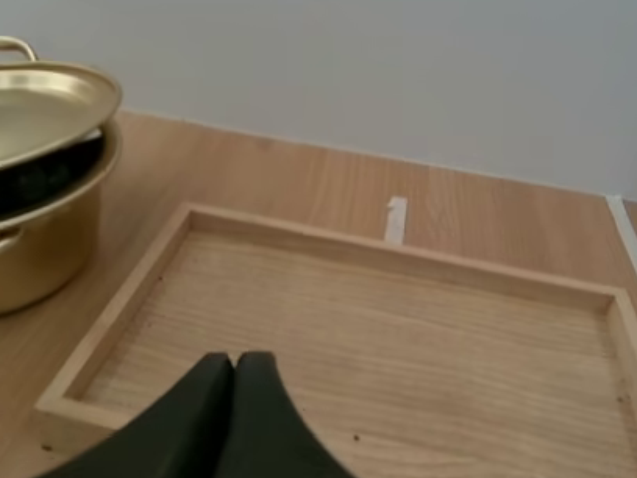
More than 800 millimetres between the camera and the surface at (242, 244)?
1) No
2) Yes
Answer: 1)
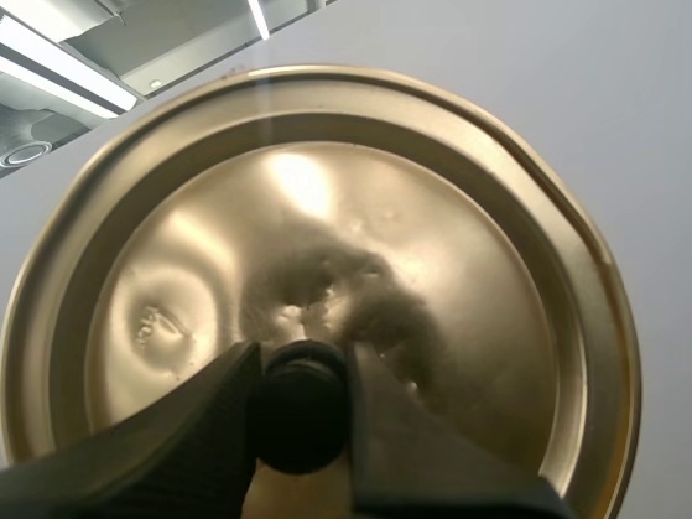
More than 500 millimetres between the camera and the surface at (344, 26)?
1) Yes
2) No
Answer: 2)
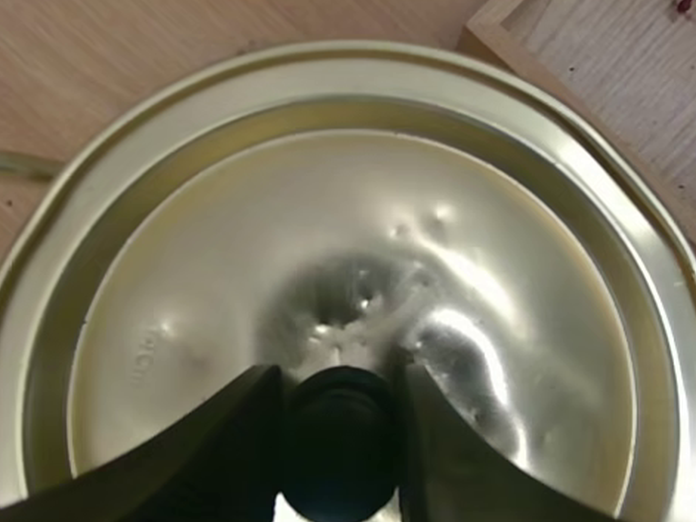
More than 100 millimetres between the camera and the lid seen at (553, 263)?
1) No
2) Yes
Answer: 2)
